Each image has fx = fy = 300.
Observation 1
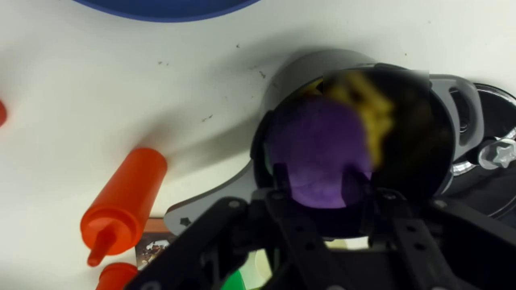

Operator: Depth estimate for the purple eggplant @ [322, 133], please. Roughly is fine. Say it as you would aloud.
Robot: seven inches
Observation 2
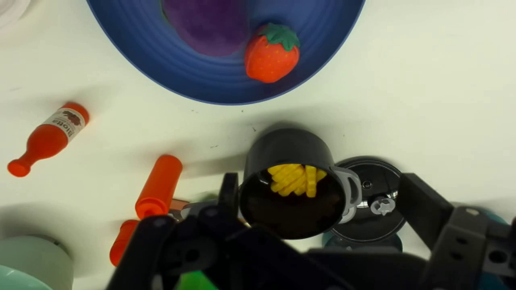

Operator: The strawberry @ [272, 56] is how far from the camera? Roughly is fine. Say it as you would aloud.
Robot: eleven inches
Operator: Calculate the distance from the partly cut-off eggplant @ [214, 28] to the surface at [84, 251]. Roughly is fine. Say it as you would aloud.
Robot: seventeen inches
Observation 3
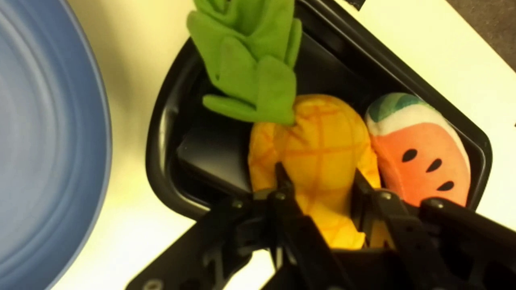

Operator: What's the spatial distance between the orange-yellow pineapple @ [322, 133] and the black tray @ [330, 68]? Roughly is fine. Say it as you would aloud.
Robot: three inches
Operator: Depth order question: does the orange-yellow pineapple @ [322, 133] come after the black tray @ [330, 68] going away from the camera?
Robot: no
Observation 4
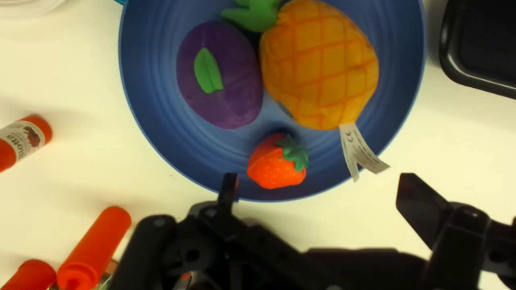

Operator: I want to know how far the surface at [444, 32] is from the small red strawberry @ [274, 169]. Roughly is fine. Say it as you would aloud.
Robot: seven inches
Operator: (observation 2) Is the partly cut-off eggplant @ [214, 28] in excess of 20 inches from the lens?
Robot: no
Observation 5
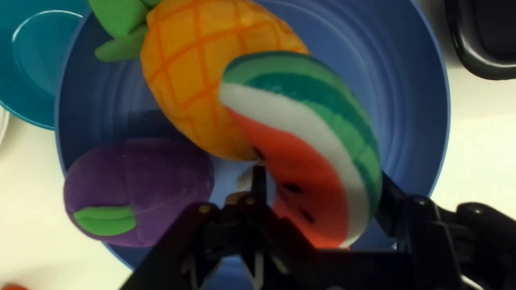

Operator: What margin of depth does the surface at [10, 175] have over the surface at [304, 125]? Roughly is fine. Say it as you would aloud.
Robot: five inches
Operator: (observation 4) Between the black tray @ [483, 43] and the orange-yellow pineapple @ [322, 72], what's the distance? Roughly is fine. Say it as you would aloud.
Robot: six inches
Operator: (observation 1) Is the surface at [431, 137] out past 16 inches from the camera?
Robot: no
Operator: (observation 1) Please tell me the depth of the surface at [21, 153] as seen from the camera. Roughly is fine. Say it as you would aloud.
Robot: ten inches
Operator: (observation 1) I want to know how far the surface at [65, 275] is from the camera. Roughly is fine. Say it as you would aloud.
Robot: twelve inches
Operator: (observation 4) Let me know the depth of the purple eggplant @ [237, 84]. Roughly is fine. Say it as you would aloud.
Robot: nine inches
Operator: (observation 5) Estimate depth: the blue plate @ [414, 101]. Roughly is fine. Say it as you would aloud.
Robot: eight inches
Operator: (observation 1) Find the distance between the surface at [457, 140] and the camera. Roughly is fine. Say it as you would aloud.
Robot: seven inches
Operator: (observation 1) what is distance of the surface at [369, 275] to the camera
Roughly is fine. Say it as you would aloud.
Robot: three inches
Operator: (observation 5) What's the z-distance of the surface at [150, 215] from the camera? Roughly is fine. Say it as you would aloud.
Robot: six inches
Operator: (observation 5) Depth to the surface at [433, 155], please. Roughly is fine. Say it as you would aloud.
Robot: eight inches
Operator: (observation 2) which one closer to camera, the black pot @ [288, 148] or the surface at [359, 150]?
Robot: the black pot @ [288, 148]
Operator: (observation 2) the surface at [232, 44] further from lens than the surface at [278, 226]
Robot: no
